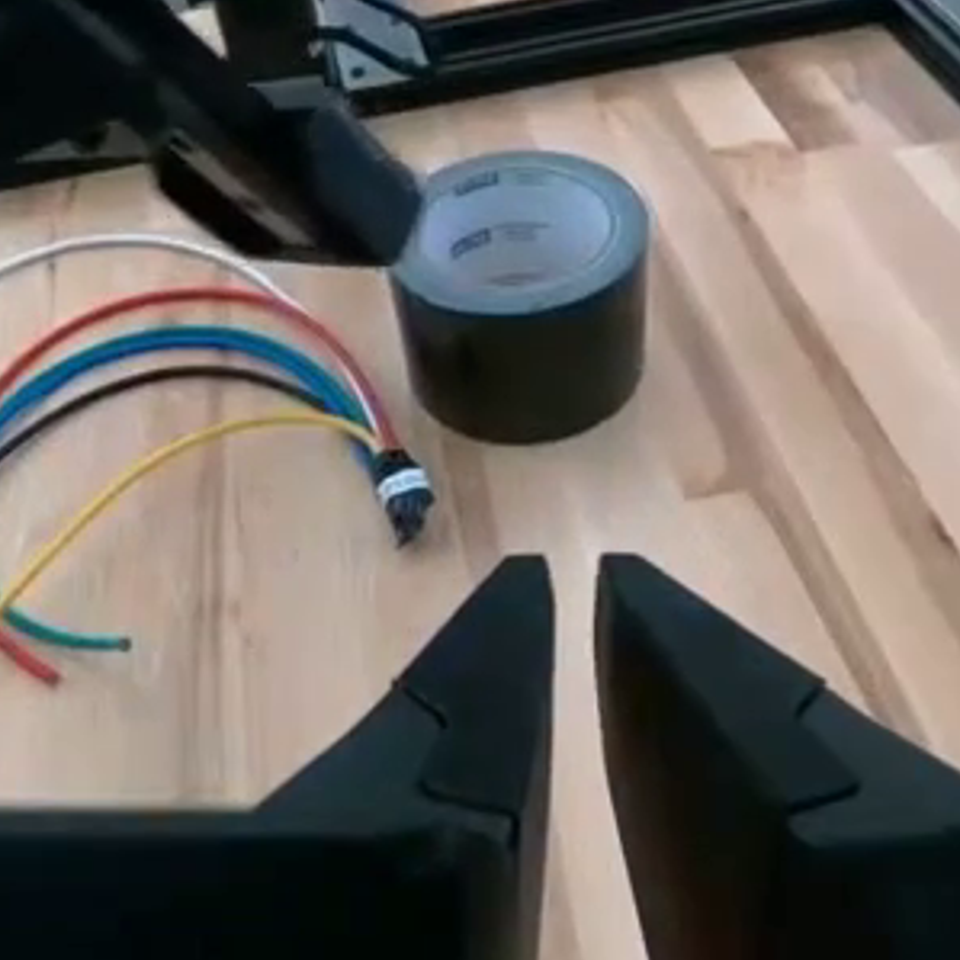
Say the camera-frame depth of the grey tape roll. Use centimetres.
40.8 centimetres
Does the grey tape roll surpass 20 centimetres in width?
no
